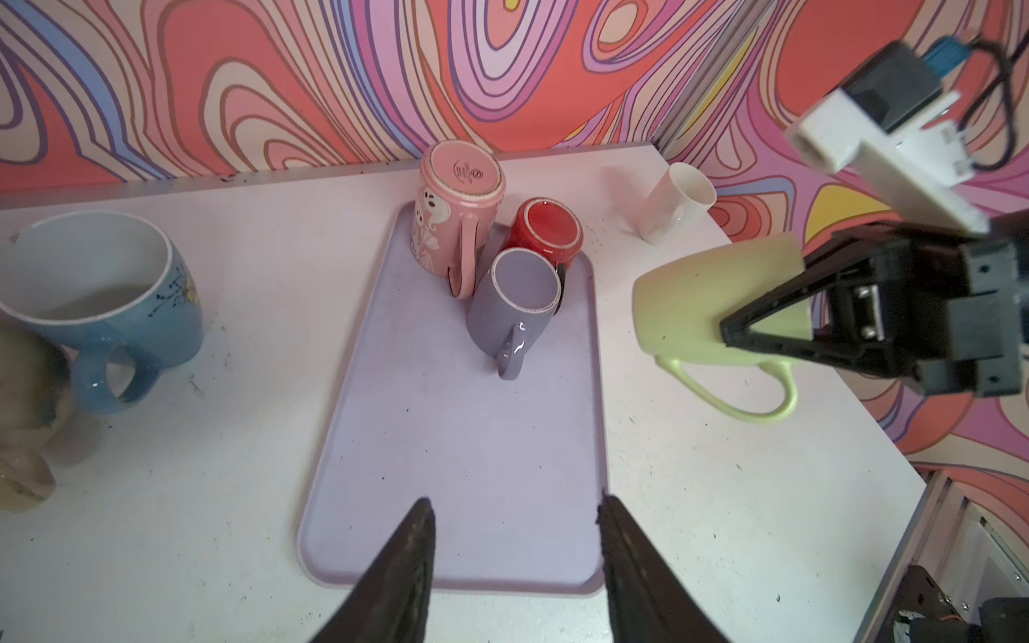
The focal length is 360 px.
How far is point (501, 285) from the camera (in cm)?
34.2
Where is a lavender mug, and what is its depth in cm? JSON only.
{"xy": [515, 300], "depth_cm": 34.0}
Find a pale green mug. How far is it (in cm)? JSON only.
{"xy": [702, 300], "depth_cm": 23.7}
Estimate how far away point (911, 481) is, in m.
0.533
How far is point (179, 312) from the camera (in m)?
0.257
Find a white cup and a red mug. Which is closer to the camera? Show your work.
White cup: at (677, 202), depth ≈ 51.4 cm
Red mug: at (549, 231), depth ≈ 39.9 cm
Compare the depths: 39.9 < 51.4
Closer: red mug
